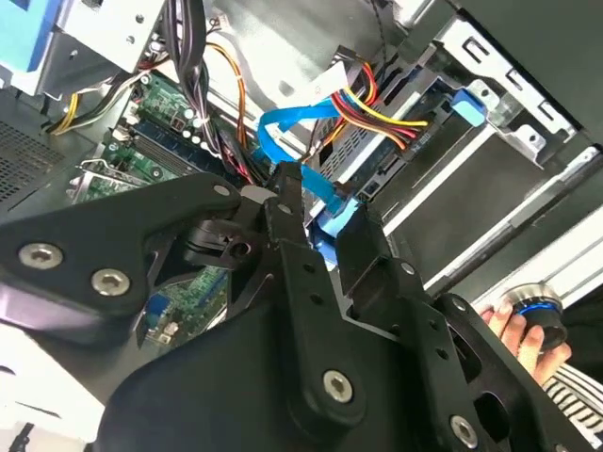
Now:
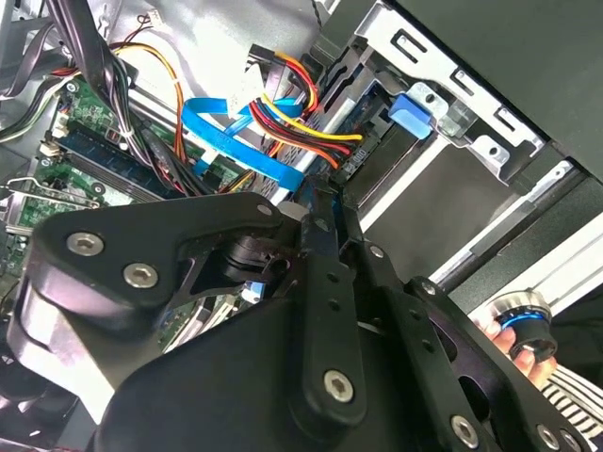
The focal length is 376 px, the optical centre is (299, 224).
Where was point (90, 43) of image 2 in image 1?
[198, 40]
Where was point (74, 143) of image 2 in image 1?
[145, 129]
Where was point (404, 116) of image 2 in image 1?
[463, 107]
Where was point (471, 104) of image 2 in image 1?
[520, 98]
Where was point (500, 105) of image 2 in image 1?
[544, 99]
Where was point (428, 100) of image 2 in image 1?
[483, 94]
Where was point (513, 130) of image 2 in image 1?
[552, 120]
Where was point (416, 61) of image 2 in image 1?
[480, 62]
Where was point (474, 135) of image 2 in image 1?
[516, 125]
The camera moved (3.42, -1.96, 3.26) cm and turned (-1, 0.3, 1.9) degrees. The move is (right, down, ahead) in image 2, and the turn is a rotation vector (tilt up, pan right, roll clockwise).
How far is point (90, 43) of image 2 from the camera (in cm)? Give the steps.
Same point in image 1: (198, 40)
Lens distortion: small
Without the rotation = (198, 40) rotated by (1, -0.3, -1.9) degrees = (189, 35)
Parallax in x = 189 − 90 = 99 px
Pixels from centre = 189 − 299 = -110 px
Depth = (focal length × move right − pixels from centre × move ahead) ÷ parallax = (376 × 3.42 − (-110) × 3.26) ÷ 99 = (1285.92 − (-358.6)) ÷ 99 = 1644.52 ÷ 99 = 16.6 cm
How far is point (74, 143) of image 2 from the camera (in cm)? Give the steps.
Same point in image 1: (145, 129)
Lens distortion: small
Without the rotation = (145, 129) rotated by (1, -0.3, -1.9) degrees = (139, 127)
Parallax in x = 139 − 74 = 65 px
Pixels from centre = 139 − 299 = -160 px
Depth = (focal length × move right − pixels from centre × move ahead) ÷ parallax = (376 × 3.42 − (-160) × 3.26) ÷ 65 = (1285.92 − (-521.6)) ÷ 65 = 1807.52 ÷ 65 = 27.8 cm
